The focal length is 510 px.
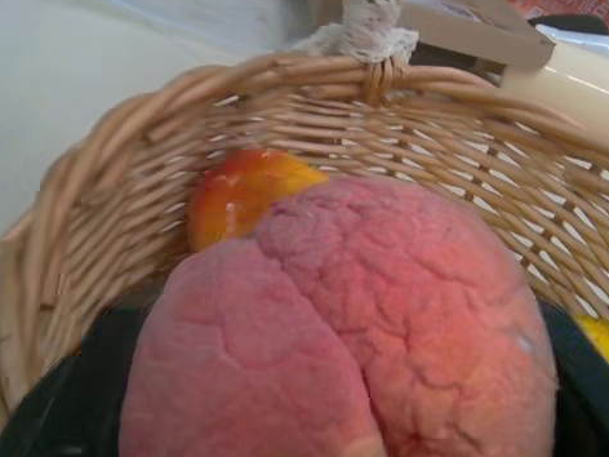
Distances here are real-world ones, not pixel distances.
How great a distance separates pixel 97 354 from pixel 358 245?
0.035 meters

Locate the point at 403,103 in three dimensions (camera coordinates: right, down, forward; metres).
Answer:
(0.040, -0.051, 0.215)

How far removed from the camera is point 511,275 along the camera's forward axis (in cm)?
6.5

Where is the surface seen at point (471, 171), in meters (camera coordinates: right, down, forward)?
(0.070, -0.024, 0.221)

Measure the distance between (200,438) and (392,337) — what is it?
24 mm

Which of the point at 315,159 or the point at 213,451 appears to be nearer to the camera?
the point at 213,451

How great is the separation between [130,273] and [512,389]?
149mm

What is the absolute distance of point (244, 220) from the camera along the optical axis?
0.173 m

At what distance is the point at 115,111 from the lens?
0.145 m

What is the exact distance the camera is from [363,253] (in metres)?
0.061

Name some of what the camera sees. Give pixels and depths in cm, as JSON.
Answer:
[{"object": "peach", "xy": [338, 384], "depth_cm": 5.5}]

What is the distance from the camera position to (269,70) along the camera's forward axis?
0.625 ft

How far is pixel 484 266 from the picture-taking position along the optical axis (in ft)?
0.207

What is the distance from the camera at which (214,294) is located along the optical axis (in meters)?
0.061

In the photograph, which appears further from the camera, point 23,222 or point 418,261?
point 23,222

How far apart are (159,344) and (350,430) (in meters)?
0.024

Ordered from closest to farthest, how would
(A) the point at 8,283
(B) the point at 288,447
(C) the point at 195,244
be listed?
(B) the point at 288,447, (A) the point at 8,283, (C) the point at 195,244

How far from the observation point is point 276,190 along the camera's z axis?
6.92 inches
